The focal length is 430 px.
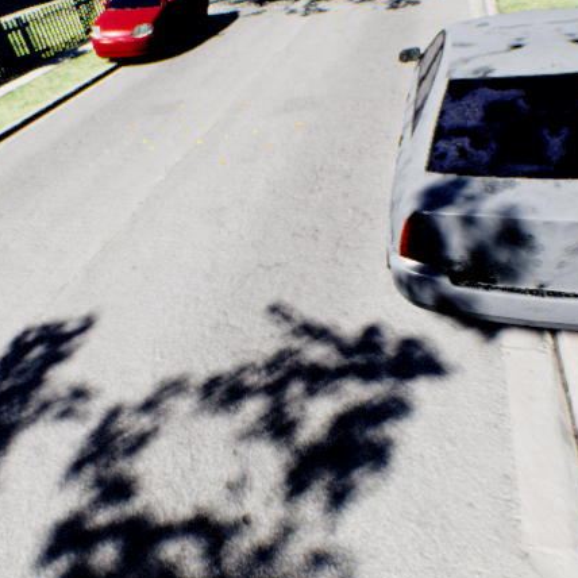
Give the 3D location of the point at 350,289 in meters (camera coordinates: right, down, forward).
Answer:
(0.53, 0.00, 3.91)

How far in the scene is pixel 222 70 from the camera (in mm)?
9391

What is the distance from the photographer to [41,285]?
4385 mm

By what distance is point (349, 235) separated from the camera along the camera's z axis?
4.49 meters

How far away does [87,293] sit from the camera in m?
4.21

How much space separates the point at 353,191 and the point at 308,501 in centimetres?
352

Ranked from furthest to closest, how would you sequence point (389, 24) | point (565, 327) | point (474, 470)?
point (389, 24), point (565, 327), point (474, 470)

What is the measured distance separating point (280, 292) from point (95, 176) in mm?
3986

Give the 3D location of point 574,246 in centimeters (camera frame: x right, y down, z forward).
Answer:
(160, -25, 259)

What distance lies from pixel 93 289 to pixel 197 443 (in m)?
2.16

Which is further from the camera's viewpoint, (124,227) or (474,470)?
(124,227)

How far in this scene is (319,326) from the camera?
3.63m

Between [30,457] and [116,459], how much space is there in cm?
66

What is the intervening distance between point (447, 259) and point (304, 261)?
162 cm

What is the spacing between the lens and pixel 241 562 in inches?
95.5

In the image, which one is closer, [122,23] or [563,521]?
[563,521]

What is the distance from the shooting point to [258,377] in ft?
10.8

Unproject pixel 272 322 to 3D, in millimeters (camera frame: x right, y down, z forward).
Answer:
(-158, 278, 3708)

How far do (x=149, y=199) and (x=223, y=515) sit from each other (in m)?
4.10

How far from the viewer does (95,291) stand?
13.9 ft

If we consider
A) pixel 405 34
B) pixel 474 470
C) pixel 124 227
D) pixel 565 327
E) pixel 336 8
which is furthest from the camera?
pixel 336 8

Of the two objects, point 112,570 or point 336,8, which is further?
point 336,8

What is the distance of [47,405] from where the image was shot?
129 inches
